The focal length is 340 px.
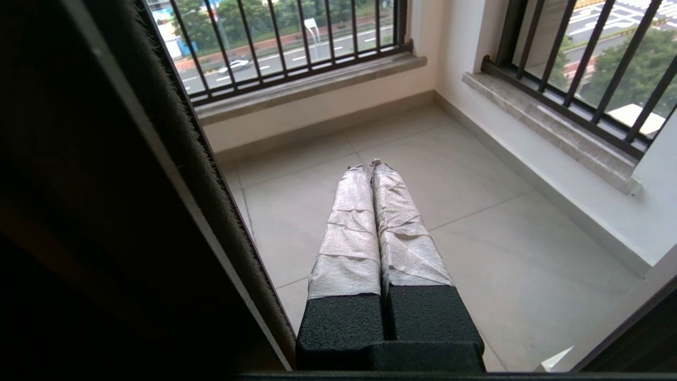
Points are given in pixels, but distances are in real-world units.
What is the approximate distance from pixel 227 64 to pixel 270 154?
1.571 feet

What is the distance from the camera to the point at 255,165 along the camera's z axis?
5.782 ft

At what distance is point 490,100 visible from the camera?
1.560 metres

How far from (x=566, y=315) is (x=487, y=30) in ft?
3.985

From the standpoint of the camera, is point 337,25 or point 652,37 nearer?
point 652,37

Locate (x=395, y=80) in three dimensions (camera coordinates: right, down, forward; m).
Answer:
(0.316, -0.648, 1.883)

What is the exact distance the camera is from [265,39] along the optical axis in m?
1.595

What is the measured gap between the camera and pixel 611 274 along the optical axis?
1204mm

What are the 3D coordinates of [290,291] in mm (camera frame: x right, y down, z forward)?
(-175, 339, 1252)

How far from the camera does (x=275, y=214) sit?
1.518 meters

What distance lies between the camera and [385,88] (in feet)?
6.193

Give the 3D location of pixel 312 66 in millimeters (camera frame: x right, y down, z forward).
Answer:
(-131, -677, 1755)

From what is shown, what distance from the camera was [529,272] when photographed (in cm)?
123.3

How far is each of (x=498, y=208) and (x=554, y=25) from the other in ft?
2.463

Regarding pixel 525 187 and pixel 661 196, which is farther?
pixel 525 187

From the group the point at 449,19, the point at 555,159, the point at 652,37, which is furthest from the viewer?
the point at 449,19

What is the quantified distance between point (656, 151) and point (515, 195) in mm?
526

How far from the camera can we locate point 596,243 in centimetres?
129.3

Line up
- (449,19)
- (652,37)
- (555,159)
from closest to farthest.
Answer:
(652,37)
(555,159)
(449,19)

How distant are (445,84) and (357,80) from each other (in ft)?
1.678

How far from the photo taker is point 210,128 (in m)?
1.618

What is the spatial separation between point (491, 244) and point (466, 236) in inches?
3.67

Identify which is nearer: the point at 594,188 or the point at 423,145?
the point at 594,188
